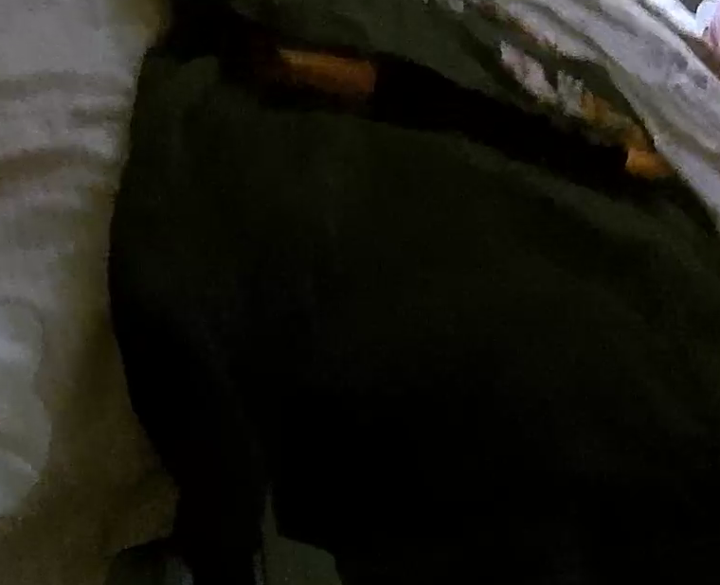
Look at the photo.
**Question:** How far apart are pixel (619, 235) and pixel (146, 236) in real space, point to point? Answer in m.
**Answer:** 0.22 meters

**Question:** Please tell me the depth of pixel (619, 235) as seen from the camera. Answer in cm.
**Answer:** 26 centimeters

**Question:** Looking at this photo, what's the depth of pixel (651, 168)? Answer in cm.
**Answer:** 36 centimeters

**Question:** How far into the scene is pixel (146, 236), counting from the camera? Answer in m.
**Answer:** 0.14 meters

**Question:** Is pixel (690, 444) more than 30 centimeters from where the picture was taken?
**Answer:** No

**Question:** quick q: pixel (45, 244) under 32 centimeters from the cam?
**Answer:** Yes

